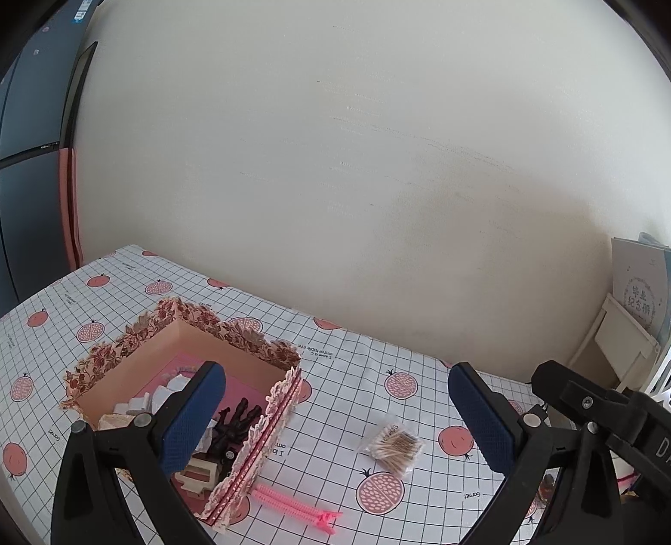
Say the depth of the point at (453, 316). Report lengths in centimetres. 54.1 centimetres
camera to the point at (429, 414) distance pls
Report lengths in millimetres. 381 millimetres
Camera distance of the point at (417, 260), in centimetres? 52.5 centimetres
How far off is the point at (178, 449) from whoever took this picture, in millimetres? 60 millimetres
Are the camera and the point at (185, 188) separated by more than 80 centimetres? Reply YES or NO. NO
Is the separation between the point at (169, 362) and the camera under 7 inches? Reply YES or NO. NO
